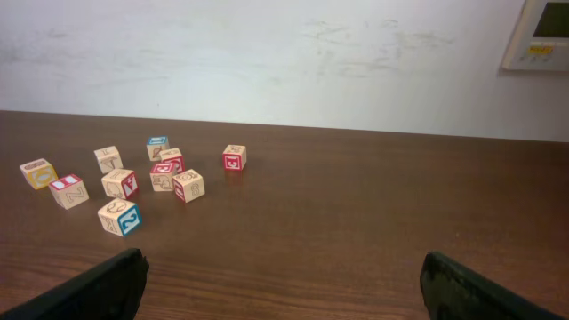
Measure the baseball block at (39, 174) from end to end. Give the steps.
True size ≈ 4.1 cm
Opposite edges: (32, 161), (46, 185)
Apparent size = √((46 − 32)² + (185 − 161)²) = 28 px
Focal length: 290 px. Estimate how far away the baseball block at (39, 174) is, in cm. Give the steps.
Depth = focal length × true size / apparent size = 290 × 4.1 / 28 = 42.5 cm
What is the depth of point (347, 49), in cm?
54.3
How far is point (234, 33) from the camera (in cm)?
54.8
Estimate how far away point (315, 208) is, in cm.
39.1
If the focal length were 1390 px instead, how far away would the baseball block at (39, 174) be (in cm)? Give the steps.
Depth = focal length × true size / apparent size = 1390 × 4.1 / 28 = 203.5 cm
